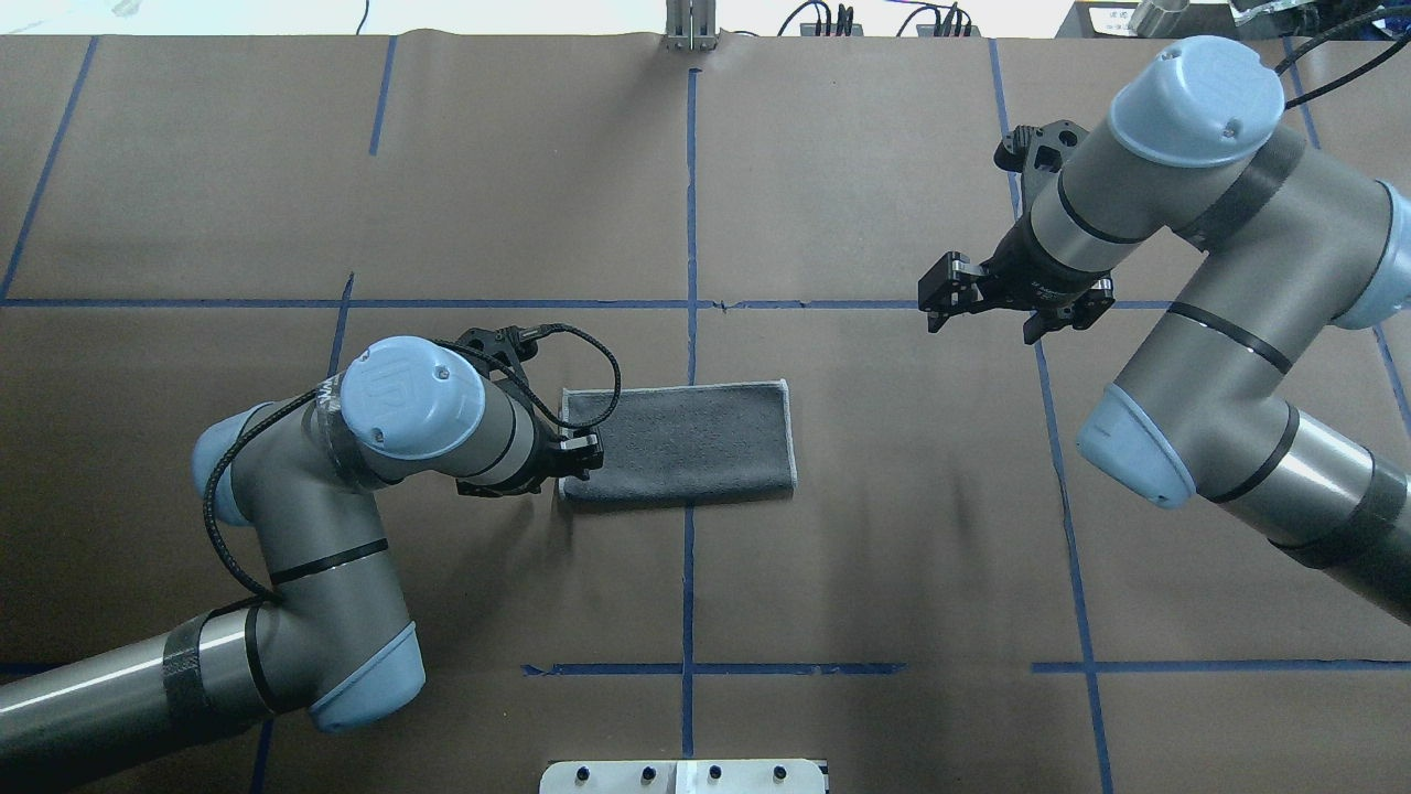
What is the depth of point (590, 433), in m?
0.695
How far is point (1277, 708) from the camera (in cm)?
74.8
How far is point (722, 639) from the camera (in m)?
0.763
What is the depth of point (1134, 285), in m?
0.906
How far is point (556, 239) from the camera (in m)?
0.931
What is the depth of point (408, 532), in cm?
79.8
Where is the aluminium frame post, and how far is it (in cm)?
(690, 24), 99.0 cm
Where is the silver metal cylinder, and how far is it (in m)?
(1152, 19), 1.079 m
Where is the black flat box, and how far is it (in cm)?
(1084, 20), 111.1 cm
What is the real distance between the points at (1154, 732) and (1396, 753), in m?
0.230
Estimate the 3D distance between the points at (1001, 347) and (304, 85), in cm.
93.8
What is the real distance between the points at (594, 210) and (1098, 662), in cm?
73.9
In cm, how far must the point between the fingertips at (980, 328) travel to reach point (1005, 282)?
12.2
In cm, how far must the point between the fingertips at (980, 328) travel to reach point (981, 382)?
15.9
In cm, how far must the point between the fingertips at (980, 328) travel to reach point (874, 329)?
18.0
